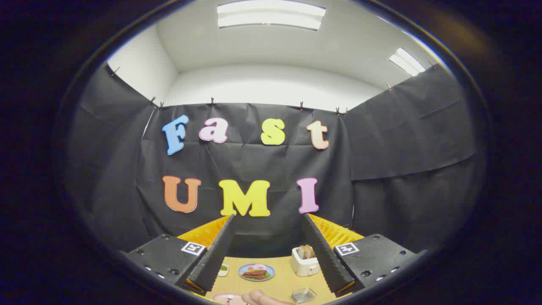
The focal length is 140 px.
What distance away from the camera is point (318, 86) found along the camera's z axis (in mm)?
1956

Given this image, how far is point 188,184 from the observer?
2.655 ft

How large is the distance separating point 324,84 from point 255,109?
1.684m

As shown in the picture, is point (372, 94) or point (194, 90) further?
point (372, 94)

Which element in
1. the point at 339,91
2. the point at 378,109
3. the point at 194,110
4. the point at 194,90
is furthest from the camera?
the point at 339,91

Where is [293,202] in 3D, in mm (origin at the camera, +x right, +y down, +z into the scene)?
(134, 393, 936)

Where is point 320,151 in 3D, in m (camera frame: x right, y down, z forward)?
(0.392, -0.037, 1.122)

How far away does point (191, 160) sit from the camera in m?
0.866

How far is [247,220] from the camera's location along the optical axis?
0.825 meters

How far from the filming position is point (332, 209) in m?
0.946

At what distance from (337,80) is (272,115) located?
2.089m

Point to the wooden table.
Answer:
(283, 281)

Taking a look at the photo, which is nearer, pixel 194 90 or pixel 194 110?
pixel 194 110

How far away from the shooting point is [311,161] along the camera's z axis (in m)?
1.080

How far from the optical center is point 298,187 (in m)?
0.982

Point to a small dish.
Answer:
(223,270)

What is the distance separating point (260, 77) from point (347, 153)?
184.2 cm

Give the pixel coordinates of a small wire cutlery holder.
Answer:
[304, 295]

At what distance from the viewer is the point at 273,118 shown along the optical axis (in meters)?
1.136

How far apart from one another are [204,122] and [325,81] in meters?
2.215
